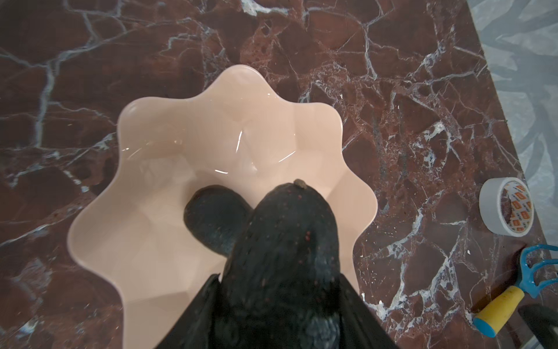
Please estimate how far the tape roll @ <507, 205> lies from point <114, 40>.
=> 63.1 centimetres
How far off is point <360, 207> from point <447, 127>?
=> 26.5 centimetres
Checking: how far is the tape roll @ <507, 205> from my camera right now?
=> 34.5 centimetres
